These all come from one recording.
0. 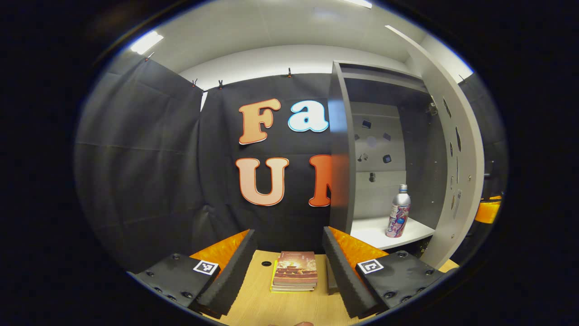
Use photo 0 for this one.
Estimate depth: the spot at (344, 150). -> 0.368 meters
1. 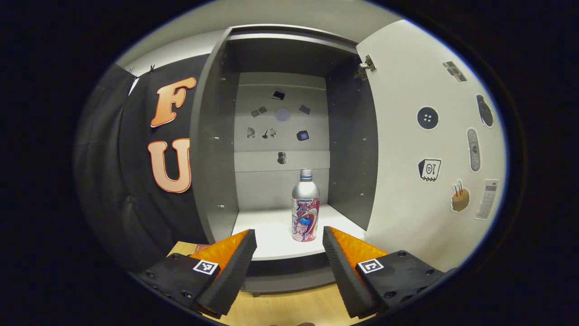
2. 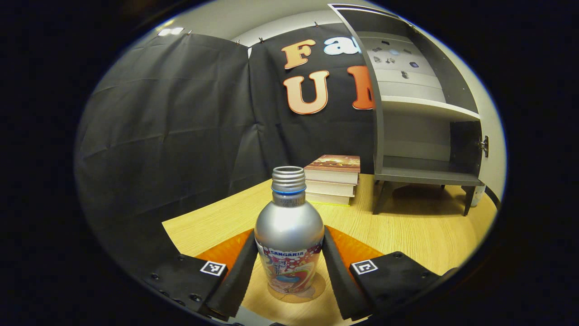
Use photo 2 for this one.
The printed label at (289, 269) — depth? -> 0.096 meters
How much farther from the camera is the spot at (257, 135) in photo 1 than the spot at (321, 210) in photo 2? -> 0.093 meters
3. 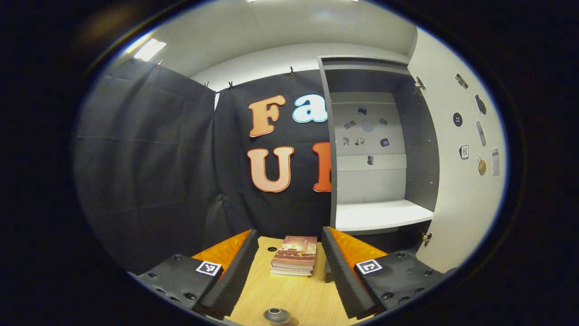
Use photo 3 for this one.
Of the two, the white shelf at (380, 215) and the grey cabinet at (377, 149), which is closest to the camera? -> the white shelf
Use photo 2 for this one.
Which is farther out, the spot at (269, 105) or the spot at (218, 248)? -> the spot at (269, 105)
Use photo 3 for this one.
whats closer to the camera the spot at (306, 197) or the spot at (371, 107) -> the spot at (371, 107)
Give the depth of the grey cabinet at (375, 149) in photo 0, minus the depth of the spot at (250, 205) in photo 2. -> 0.152 meters
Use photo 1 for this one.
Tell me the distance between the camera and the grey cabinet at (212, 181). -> 0.266 meters
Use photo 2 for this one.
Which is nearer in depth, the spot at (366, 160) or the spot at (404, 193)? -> the spot at (404, 193)
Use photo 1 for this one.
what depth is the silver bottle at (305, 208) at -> 0.302 meters
